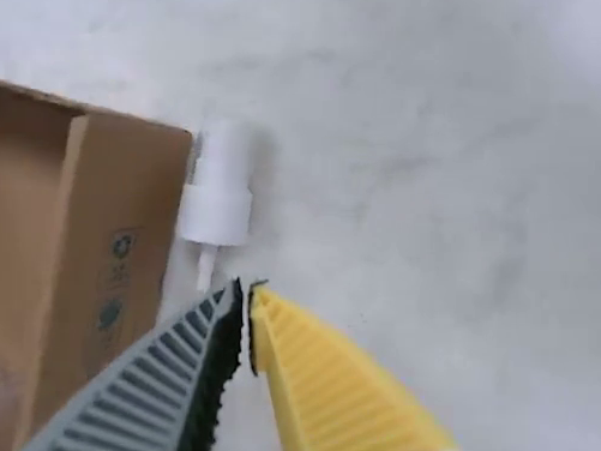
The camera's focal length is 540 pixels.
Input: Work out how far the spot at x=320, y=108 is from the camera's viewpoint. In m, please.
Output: 0.191 m
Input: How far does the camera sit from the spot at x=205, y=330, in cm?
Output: 11.4 cm
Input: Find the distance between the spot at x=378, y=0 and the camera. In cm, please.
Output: 18.0 cm
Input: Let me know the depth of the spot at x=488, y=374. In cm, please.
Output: 17.5 cm
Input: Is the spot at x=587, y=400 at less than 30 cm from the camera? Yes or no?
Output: Yes
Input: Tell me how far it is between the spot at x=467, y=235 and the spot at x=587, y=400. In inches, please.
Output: 2.3 in
